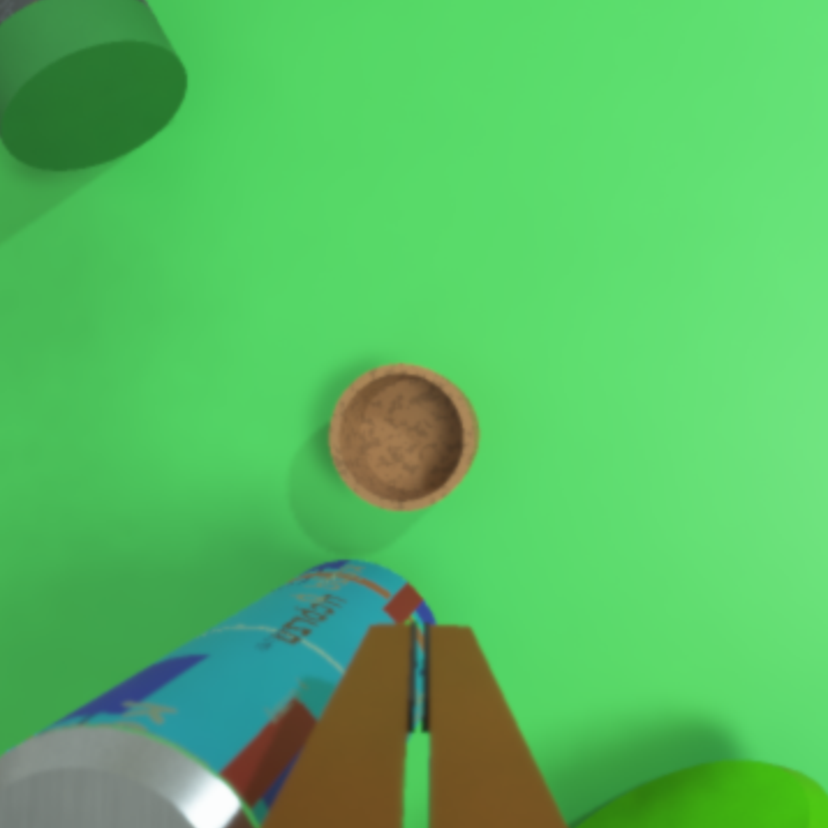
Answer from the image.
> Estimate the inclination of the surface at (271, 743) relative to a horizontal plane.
90°
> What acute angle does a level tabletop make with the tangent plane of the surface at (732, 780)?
90°
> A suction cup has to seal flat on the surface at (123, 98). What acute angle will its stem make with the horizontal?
0°
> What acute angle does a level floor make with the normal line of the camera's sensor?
78°
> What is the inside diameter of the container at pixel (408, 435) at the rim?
33 millimeters
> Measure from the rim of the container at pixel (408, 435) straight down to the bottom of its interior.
18 millimeters
